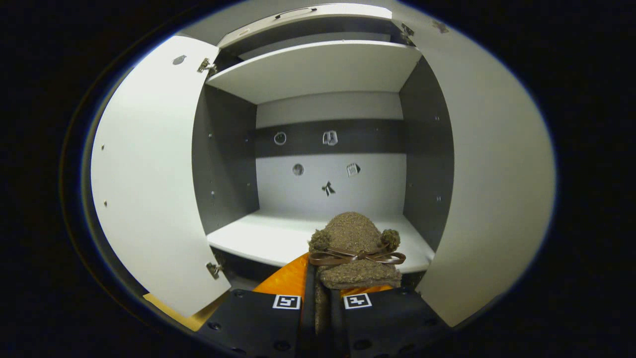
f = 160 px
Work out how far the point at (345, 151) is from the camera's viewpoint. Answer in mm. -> around 456 millimeters
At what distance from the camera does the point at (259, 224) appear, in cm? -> around 40.5 centimeters
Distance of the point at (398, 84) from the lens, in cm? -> around 33.9 centimeters
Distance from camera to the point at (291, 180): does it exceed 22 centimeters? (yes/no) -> yes
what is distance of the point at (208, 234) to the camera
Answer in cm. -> around 30.2 centimeters
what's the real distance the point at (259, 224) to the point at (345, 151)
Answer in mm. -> around 342 millimeters
